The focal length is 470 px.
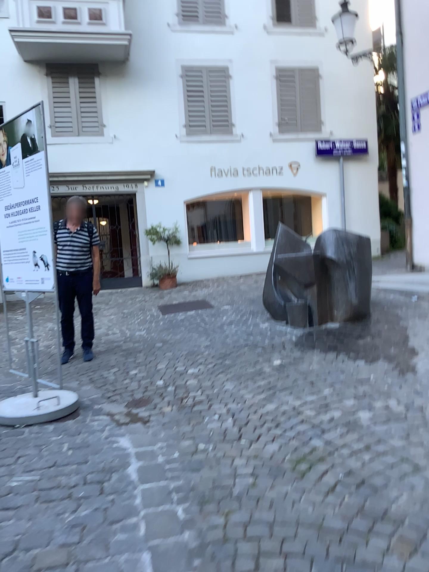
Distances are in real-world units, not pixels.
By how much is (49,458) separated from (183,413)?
0.97 meters

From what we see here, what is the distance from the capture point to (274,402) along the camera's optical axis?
338cm

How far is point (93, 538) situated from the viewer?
2.02 metres

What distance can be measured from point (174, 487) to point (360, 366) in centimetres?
208

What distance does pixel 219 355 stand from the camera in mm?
4680

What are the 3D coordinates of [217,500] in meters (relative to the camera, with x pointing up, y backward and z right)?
(-1.05, -2.26, 0.02)

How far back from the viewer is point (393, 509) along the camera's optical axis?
2055 millimetres

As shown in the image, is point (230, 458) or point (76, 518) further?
point (230, 458)

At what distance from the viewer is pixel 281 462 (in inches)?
101

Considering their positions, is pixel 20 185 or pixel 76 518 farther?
pixel 20 185

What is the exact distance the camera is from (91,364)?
4914 millimetres

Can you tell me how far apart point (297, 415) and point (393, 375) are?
3.25ft

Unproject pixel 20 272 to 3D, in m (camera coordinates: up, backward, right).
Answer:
(0.06, -3.79, -1.55)

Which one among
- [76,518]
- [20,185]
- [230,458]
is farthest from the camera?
[20,185]

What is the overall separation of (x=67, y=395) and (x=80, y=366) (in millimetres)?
1145

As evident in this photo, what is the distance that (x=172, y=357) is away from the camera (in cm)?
483

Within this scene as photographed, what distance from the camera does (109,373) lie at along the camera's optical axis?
4570 millimetres

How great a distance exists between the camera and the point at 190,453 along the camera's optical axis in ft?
9.10

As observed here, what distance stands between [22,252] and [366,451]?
2917 mm

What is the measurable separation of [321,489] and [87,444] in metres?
1.50

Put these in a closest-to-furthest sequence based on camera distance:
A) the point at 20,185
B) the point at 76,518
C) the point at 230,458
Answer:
1. the point at 76,518
2. the point at 230,458
3. the point at 20,185

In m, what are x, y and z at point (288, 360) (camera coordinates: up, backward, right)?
(-0.73, -4.30, 0.68)
